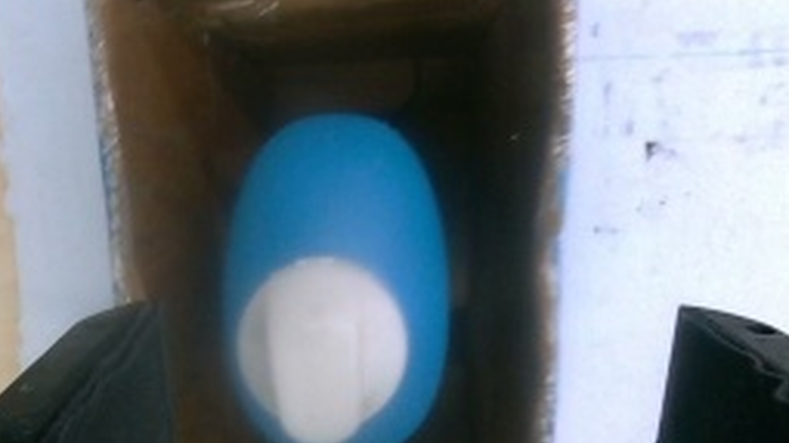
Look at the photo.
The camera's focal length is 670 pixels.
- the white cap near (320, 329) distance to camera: 12cm.
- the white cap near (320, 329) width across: 3cm.
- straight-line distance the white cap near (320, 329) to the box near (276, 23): 13cm.
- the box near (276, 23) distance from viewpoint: 21cm.
